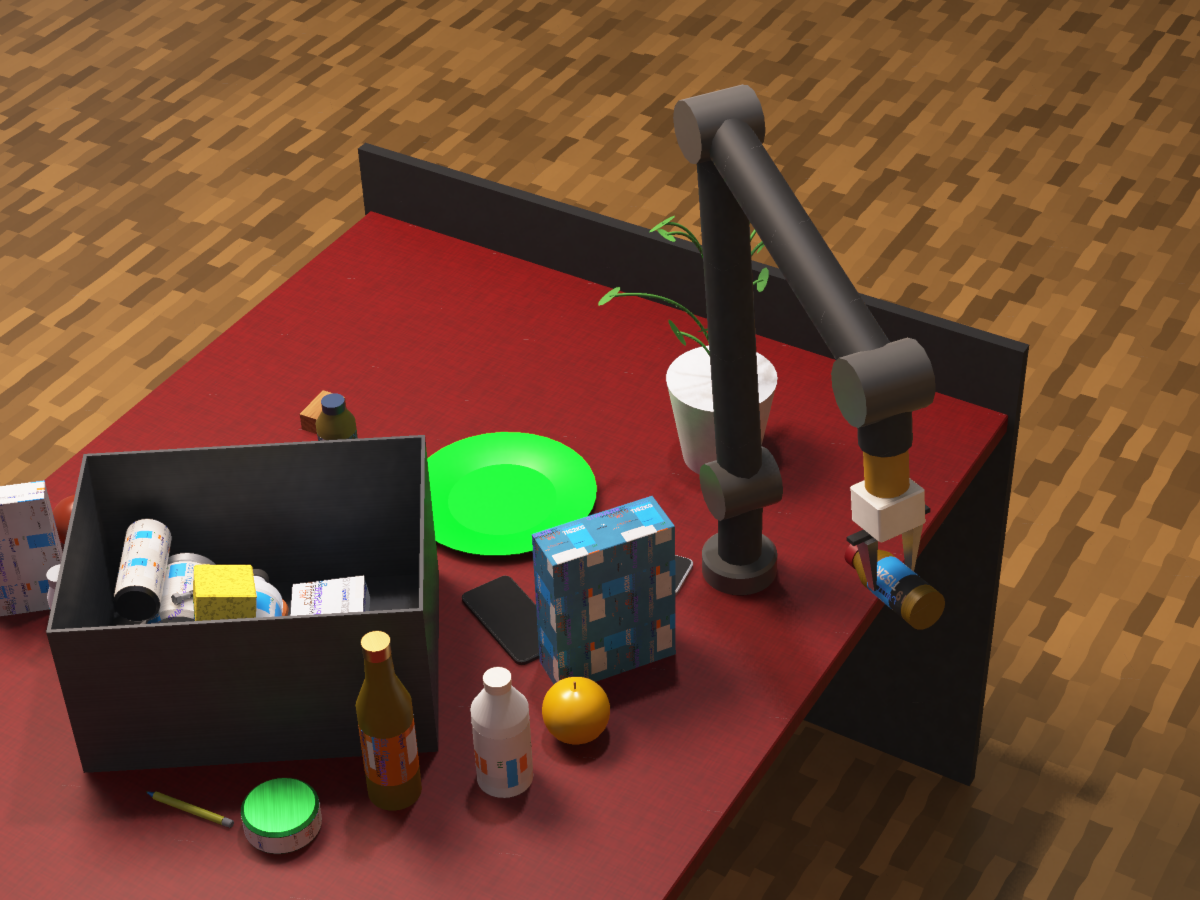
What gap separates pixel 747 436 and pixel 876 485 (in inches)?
14.60

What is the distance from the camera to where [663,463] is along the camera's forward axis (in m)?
2.785

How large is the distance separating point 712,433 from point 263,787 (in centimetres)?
74.4

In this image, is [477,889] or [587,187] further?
[587,187]

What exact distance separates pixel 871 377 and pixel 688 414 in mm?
677

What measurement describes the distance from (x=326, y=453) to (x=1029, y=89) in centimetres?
292.5

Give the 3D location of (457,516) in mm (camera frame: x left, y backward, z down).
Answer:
(182, -2708, 85)

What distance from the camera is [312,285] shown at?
312.5 centimetres

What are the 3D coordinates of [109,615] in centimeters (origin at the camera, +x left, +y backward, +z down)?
(59.2, -255.6, 20.0)

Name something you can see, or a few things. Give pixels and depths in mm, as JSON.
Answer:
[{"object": "phone", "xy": [506, 617], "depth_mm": 2555}]

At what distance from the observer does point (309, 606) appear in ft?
8.147

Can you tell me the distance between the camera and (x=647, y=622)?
245.6 centimetres

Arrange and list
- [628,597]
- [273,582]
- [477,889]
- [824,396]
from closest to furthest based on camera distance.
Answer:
[477,889] → [628,597] → [273,582] → [824,396]

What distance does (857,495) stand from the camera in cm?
213.8

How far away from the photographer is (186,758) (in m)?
2.384

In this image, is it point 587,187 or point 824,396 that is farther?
point 587,187

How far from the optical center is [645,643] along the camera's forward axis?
2476 millimetres

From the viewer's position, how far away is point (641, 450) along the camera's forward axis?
2.807 meters
